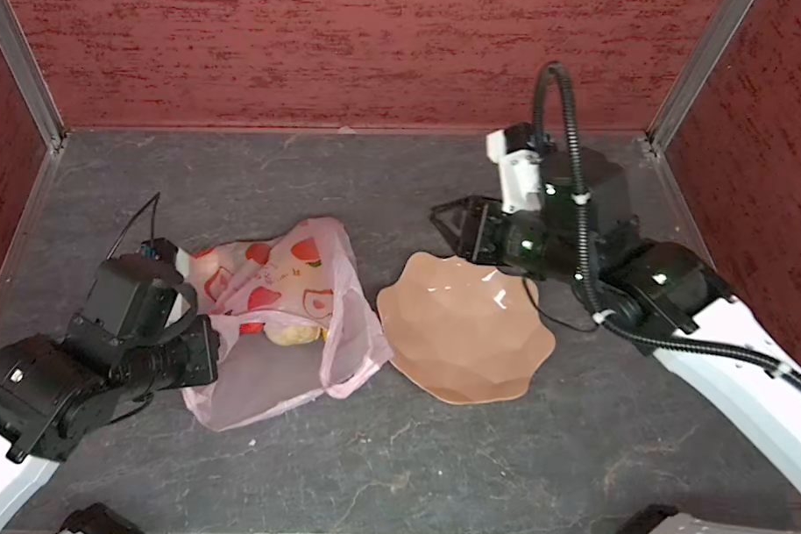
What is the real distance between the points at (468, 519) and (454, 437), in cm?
10.3
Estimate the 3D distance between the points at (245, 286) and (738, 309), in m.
0.593
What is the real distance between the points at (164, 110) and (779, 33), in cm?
104.5
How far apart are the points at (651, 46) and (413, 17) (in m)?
0.437
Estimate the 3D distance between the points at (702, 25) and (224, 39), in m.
0.821
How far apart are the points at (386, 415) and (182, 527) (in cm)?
29.9
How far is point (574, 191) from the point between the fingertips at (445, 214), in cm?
23.0
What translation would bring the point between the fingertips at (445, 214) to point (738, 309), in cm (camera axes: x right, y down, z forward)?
17.8, 6.5, -24.6
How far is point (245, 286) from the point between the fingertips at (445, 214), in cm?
31.6
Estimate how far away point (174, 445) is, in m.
0.864
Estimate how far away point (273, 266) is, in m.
0.944
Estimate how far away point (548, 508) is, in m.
0.818
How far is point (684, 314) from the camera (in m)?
0.479
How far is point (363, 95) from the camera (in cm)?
120.0
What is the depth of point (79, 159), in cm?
119.7
